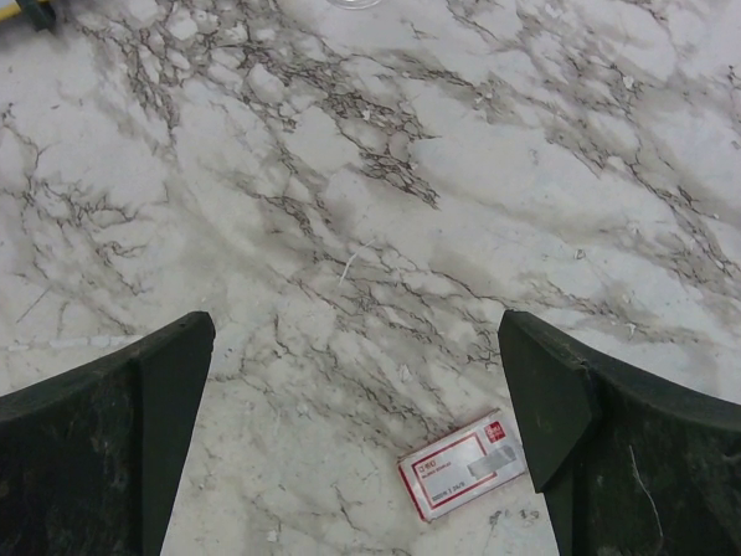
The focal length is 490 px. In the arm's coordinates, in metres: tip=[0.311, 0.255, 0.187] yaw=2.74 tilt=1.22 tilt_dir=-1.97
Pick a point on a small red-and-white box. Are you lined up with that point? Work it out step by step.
Small red-and-white box: at (446, 474)
Going straight down, the gripper lands at: (371, 379)
Gap right in the picture ≈ 0.042 m
Gap up in the picture ≈ -0.056 m
Picture right, in the arm's axes = (cos(yaw), sin(yaw)) = (cos(2.74), sin(2.74)) = (-0.920, 0.391)
Picture up, in the arm's axes = (-sin(yaw), cos(yaw)) = (-0.391, -0.920)
Move = gap right * picture right + gap up * picture up = 0.042 * (-0.920, 0.391) + (-0.056) * (-0.391, -0.920) = (-0.017, 0.068) m
Goal = tip + move = (0.311, 0.255) + (-0.017, 0.068) = (0.294, 0.323) m
Distance to move = sqrt((-0.017)^2 + 0.068^2) = 0.070 m
Lined up (within 0.02 m)? 0.070 >= 0.02, so no
